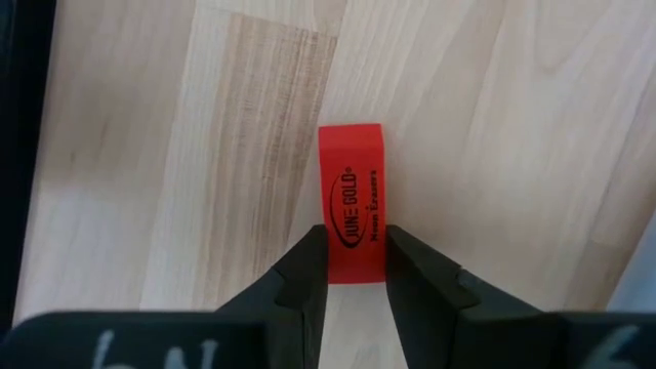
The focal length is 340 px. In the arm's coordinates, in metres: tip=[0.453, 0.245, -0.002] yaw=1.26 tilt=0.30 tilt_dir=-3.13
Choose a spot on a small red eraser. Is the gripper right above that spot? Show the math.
Small red eraser: pixel (352, 149)
Where the gripper would land: (359, 243)
Gap right in the image ≈ -0.002 m
Gap up in the image ≈ 0.030 m
Image right, in the arm's axes = (cos(yaw), sin(yaw)) = (cos(1.26), sin(1.26)) = (0.306, 0.952)
Image up, in the arm's axes = (-sin(yaw), cos(yaw)) = (-0.952, 0.306)
Move = gap right × image right + gap up × image up = -0.002 × (0.306, 0.952) + 0.030 × (-0.952, 0.306) = (-0.029, 0.007) m
New position = tip + move = (0.453, 0.245) + (-0.029, 0.007) = (0.424, 0.252) m
Distance to move = √((-0.029)² + 0.007²) = 0.030 m
Lined up (within 0.02 m)? 0.030 ≥ 0.02, so no
